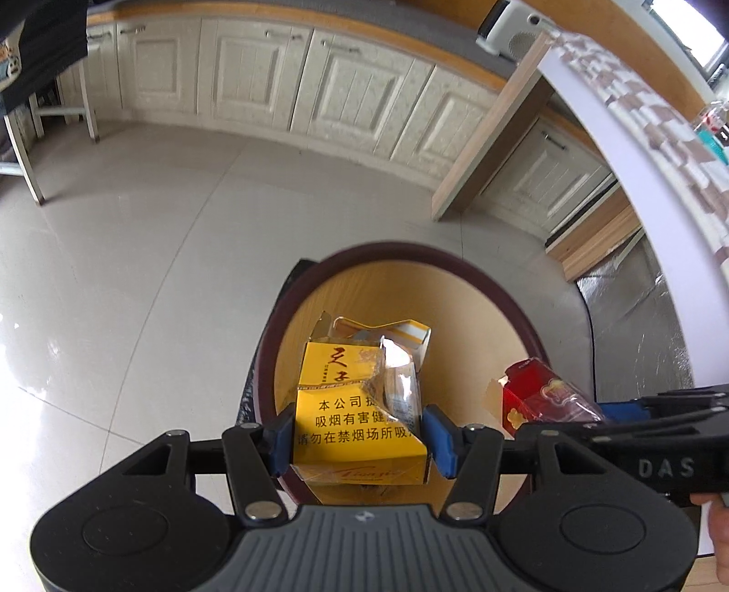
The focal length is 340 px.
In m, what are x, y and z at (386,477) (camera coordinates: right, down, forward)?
(0.009, 0.058, 0.128)

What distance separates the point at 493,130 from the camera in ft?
2.331

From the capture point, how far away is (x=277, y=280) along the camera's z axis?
0.789 meters

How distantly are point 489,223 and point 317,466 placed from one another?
119.2cm

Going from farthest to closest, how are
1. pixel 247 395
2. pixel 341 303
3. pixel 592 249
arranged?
pixel 592 249
pixel 247 395
pixel 341 303

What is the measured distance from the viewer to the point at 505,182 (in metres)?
0.994

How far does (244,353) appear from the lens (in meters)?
0.696

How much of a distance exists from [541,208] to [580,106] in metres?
0.746

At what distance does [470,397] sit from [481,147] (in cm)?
72.1

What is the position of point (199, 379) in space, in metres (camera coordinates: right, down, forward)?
(-0.341, 0.096, 0.643)

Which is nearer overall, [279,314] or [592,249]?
[279,314]

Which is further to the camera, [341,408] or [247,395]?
[247,395]

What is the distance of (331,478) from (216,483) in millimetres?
569

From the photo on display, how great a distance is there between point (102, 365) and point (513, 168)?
1267 mm

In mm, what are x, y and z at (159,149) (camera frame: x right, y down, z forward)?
(-673, -605, 850)

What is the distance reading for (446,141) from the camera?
91.3 cm

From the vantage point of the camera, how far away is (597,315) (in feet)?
3.407

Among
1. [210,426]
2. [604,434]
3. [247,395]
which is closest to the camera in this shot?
[604,434]

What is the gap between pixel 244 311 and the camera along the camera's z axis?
0.733m

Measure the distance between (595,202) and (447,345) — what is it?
1.023 metres

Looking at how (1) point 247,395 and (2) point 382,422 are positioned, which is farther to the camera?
(1) point 247,395

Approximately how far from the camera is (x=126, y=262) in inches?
26.94

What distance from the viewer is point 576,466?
2.98 inches
